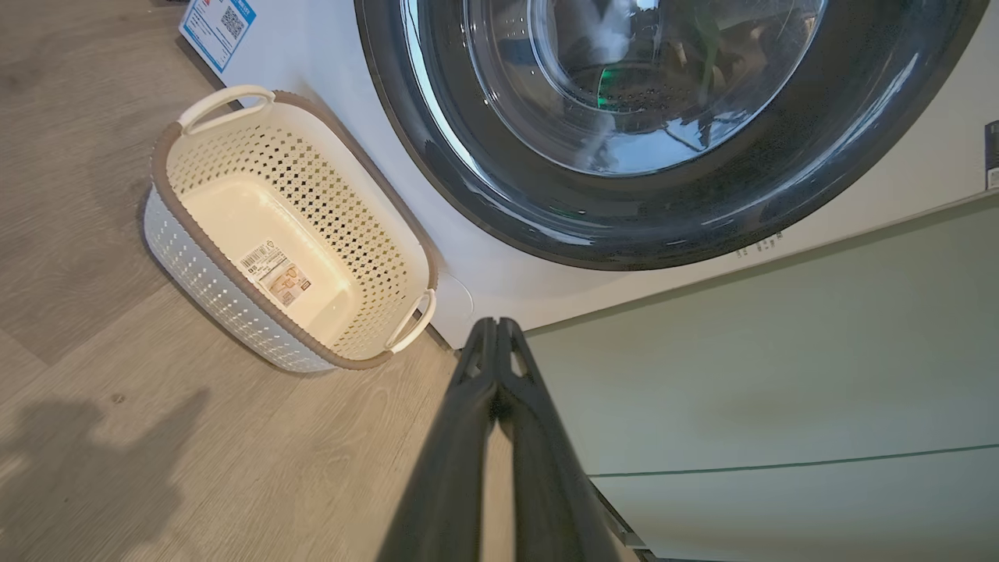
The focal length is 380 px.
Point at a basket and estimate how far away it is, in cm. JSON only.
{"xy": [286, 236], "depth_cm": 50.5}
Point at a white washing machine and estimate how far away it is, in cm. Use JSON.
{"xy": [626, 147], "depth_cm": 38.0}
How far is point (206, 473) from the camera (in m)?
0.36
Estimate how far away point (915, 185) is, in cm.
31.1
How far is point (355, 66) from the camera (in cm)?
40.9
